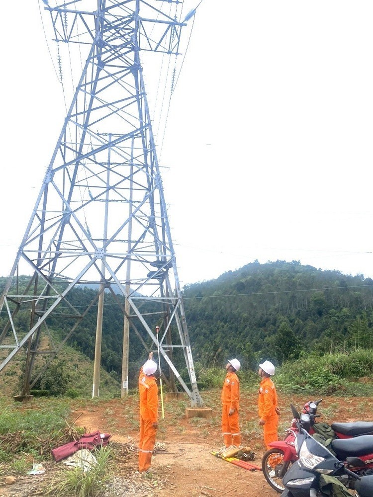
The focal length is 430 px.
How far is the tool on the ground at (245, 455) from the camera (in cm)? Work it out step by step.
Edges: (236, 455), (255, 455)
Physical span ≈ 33.6 cm
Span in the image = 255 - 236 = 19 px
Depth = focal length × physical span / span in the image = 430 × 33.6 / 19 = 760.4 cm
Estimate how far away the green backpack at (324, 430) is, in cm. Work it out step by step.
Edges: (313, 424), (336, 437)
Physical span ≈ 33.2 cm
Span in the image = √((336 - 313)² + (437 - 424)²) = 26 px
Depth = focal length × physical span / span in the image = 430 × 33.2 / 26 = 549.1 cm
